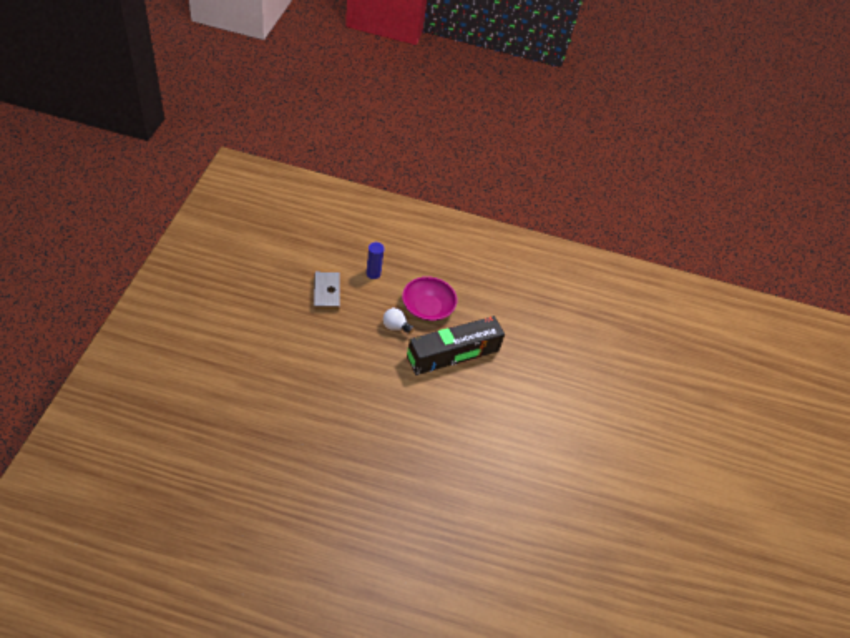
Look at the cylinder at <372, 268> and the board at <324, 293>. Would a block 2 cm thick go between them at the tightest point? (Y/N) Y
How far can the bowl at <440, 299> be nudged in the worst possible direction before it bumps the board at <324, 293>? 9 cm
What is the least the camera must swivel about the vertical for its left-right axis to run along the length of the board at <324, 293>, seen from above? 86°
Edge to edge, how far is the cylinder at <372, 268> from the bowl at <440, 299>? 5 cm
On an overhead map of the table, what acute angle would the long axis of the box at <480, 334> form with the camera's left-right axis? 23°
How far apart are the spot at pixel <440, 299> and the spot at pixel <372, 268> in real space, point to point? 11 cm
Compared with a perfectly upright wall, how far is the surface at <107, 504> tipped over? 90°
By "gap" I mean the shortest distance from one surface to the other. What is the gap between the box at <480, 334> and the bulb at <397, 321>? 3 cm
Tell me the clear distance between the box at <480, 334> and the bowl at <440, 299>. 3 cm
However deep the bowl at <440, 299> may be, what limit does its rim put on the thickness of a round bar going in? 8 cm
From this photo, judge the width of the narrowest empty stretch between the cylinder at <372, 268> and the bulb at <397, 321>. 7 cm
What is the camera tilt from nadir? 38°
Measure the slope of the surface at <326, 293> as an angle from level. 5°
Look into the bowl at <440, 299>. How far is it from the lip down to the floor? 2 cm
